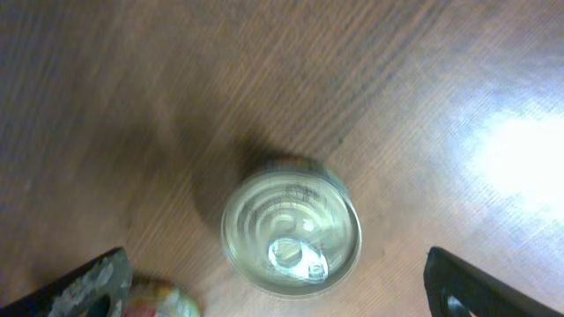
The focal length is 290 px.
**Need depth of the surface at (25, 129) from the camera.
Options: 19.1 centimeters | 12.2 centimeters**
19.1 centimeters

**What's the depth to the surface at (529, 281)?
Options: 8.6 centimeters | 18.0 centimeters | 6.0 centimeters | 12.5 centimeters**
18.0 centimeters

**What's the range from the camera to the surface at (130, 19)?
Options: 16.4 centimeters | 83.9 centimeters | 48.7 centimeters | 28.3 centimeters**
16.4 centimeters

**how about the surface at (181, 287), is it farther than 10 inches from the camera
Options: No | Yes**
No

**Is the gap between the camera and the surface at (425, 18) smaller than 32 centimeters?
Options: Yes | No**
Yes

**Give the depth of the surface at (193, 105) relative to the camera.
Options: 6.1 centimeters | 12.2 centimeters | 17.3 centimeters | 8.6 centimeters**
17.3 centimeters

